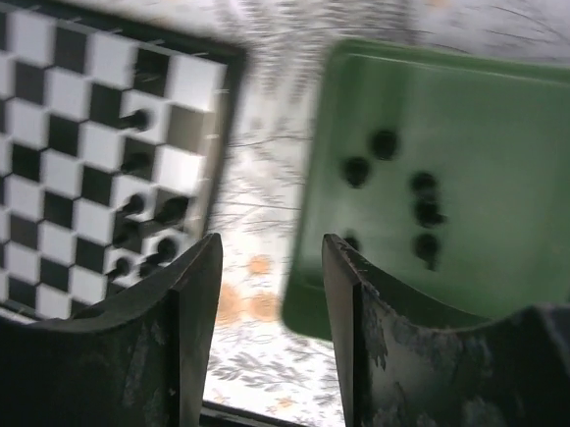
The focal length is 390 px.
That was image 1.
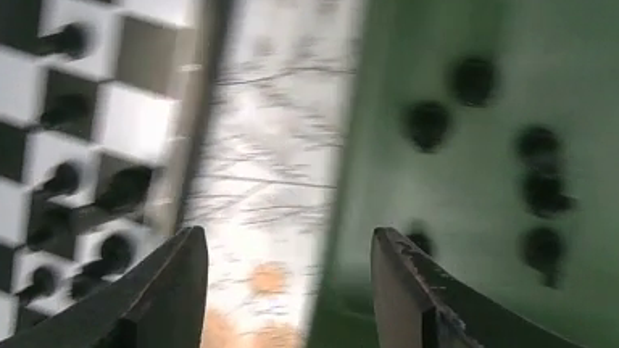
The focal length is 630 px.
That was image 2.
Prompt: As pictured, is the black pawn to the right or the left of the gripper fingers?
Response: Left.

